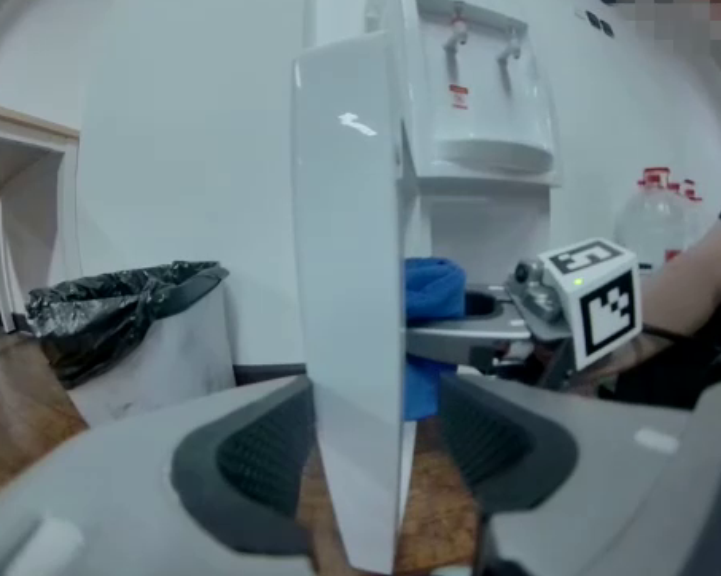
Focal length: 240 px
1. For the spot at pixel <266, 214> and the spot at pixel <385, 113>, how much farther from the camera is the first (millimeters)? Roughly is fine. Number only.
283
2. For the spot at pixel <481, 80> and the spot at pixel <389, 204>, how much farther from the camera is the first (millimeters)? Roughly is fine. Number only.
233
3. For the spot at pixel <483, 304> and the spot at pixel <374, 144>, how much farther from the camera is the first (millimeters)? Roughly is fine. Number only.
137
4. Is the spot at pixel <349, 303> out past 40 millimetres from the camera? Reply YES or NO.
YES
5. Find the real distance, not the image one, between the spot at pixel <385, 113> and the spot at pixel <389, 204>. Use millimeters. Roughly is fine. Number only.
30
